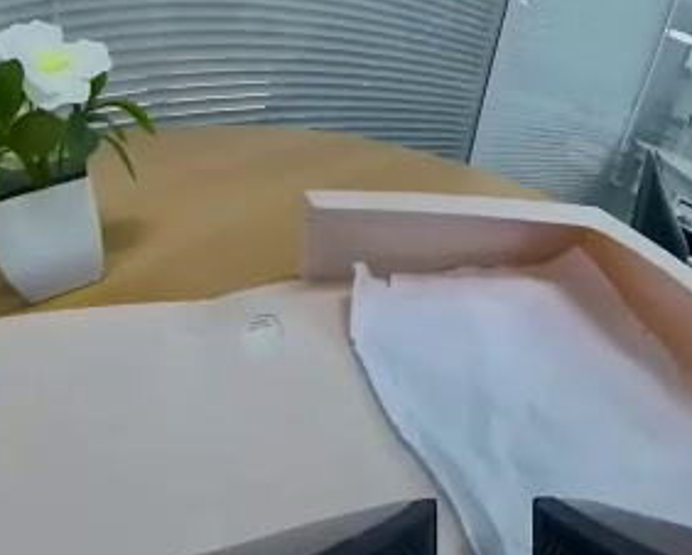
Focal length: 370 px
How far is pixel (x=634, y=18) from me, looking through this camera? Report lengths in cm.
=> 104.0 centimeters
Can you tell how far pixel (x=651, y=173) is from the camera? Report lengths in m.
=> 0.616 meters
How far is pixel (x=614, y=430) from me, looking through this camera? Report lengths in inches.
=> 5.3 inches
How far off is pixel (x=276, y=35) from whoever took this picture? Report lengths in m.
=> 0.653 meters
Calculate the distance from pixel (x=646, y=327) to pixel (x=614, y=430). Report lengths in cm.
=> 9.0 centimeters
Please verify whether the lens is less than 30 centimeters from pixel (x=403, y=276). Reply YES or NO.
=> YES
